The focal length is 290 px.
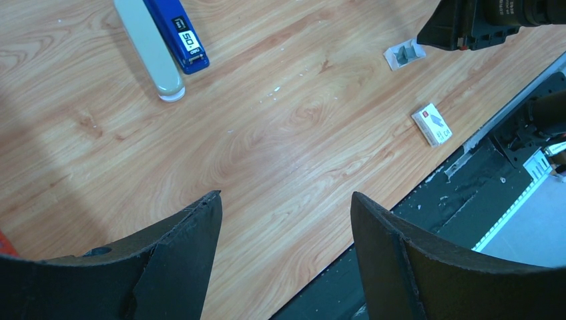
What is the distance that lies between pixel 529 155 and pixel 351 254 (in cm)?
33.6

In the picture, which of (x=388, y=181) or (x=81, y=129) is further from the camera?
(x=388, y=181)

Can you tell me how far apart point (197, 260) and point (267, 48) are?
0.31 metres

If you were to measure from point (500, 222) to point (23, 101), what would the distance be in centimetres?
61.1

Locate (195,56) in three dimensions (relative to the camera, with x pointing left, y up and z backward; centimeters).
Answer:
(9.9, 11.3, -30.5)

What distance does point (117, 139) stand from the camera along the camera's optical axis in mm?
305

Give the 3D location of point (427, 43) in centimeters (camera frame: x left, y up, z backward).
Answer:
(-18.1, 15.6, -37.1)

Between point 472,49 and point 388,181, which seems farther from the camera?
point 388,181

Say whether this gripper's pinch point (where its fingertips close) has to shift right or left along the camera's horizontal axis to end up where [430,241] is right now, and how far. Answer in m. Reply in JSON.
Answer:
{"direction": "right", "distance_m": 0.044}

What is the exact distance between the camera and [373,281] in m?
0.11

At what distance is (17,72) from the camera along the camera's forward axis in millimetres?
289

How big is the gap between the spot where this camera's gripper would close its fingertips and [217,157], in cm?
19.9

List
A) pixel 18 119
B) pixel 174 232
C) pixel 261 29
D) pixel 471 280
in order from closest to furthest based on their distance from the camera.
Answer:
pixel 471 280, pixel 174 232, pixel 18 119, pixel 261 29

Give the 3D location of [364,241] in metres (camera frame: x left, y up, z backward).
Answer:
(-0.032, -0.033, -0.121)

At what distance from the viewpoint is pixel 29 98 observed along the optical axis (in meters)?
0.29

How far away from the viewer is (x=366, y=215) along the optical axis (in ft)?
0.39

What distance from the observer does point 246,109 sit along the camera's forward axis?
1.134 ft

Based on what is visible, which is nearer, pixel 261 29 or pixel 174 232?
pixel 174 232

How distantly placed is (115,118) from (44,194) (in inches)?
3.94

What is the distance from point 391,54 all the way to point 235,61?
212 millimetres

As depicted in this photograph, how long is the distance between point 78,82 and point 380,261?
0.34 m

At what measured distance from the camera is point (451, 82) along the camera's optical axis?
1.416ft

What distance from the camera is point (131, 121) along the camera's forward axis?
12.25 inches

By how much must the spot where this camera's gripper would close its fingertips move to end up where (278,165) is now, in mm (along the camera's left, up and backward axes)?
(10, 14, -198)

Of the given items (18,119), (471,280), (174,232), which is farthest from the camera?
(18,119)

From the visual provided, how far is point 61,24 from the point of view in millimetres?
304

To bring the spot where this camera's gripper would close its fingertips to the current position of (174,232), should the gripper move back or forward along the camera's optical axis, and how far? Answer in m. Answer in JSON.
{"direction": "back", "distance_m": 0.060}
